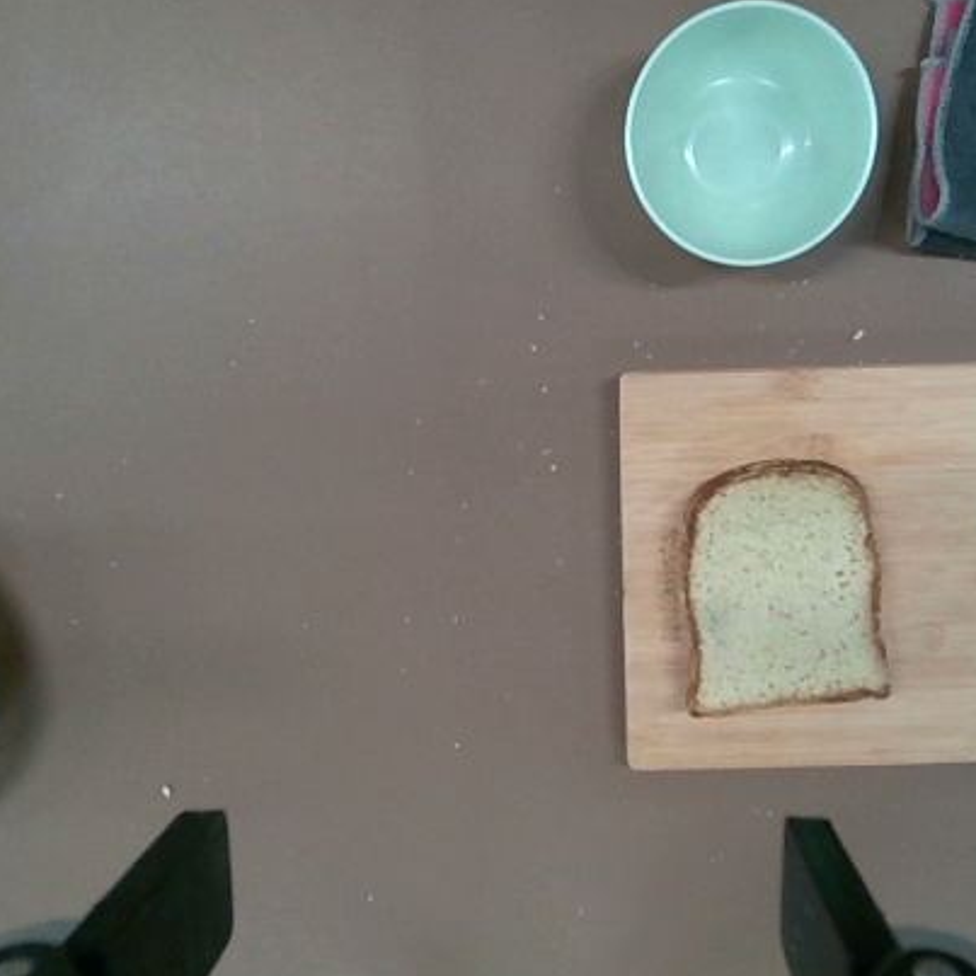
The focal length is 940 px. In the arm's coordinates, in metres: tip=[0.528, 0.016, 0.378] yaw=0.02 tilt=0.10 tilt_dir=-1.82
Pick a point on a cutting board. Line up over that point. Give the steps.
Cutting board: pixel (906, 427)
Where the gripper would land: (568, 463)
Error right in the image ≈ 0.187 m
Error up in the image ≈ 0.021 m
Image right, in the arm's axes = (cos(yaw), sin(yaw)) = (cos(0.02), sin(0.02)) = (1.000, 0.020)
Image up, in the arm's axes = (-sin(yaw), cos(yaw)) = (-0.020, 1.000)
Move = error right × image right + error up × image up = 0.187 × (1.000, 0.020) + 0.021 × (-0.020, 1.000) = (0.187, 0.025) m
Target = tip + move = (0.528, 0.016) + (0.187, 0.025) = (0.715, 0.041) m
Length of the move = √(0.187² + 0.025²) = 0.189 m
Lined up before moving (within 0.02 m)? 0.189 ≥ 0.02, so no
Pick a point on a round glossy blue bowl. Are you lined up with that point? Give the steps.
Round glossy blue bowl: pixel (751, 117)
Where the gripper would land: (568, 463)
Error right in the image ≈ 0.098 m
Error up in the image ≈ 0.183 m
Image right, in the arm's axes = (cos(yaw), sin(yaw)) = (cos(0.02), sin(0.02)) = (1.000, 0.020)
Image up, in the arm's axes = (-sin(yaw), cos(yaw)) = (-0.020, 1.000)
Move = error right × image right + error up × image up = 0.098 × (1.000, 0.020) + 0.183 × (-0.020, 1.000) = (0.094, 0.185) m
Target = tip + move = (0.528, 0.016) + (0.094, 0.185) = (0.622, 0.201) m
Length of the move = √(0.094² + 0.185²) = 0.208 m
Lined up (within 0.02 m)? 0.208 ≥ 0.02, so no
